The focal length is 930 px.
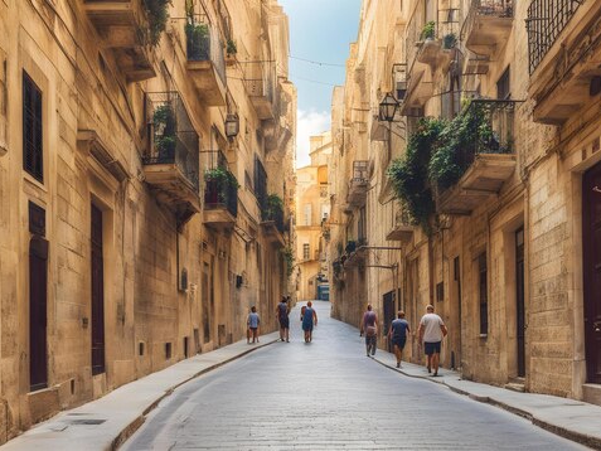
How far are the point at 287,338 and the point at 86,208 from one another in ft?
82.3

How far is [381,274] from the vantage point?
39.5 m

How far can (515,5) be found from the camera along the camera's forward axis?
54.4 ft

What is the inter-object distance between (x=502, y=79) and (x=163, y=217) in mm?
8076

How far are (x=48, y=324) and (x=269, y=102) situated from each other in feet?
112

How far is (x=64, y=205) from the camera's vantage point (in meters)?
12.1

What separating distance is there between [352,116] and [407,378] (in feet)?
133

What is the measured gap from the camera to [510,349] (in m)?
17.3

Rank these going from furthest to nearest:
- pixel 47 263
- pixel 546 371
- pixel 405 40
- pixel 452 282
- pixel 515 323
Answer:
pixel 405 40
pixel 452 282
pixel 515 323
pixel 546 371
pixel 47 263

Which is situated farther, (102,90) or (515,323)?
(515,323)

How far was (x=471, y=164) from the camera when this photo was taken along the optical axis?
17244mm

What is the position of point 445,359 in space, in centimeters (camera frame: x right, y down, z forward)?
(373, 345, 2411)

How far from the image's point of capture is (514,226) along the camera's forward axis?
17.3 m

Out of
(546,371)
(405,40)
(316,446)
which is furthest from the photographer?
(405,40)

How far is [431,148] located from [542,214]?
6.86 meters

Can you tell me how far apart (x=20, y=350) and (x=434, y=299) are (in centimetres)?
1690

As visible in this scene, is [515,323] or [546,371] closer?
[546,371]

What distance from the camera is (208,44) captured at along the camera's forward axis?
25304mm

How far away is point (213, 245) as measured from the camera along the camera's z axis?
100 ft

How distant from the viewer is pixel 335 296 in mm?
70321

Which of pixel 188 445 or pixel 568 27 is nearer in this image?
pixel 188 445

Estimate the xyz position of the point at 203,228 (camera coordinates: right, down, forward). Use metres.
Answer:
(-2.96, 0.10, 28.29)

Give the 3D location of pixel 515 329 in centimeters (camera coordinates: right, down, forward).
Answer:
(396, 191, 1729)
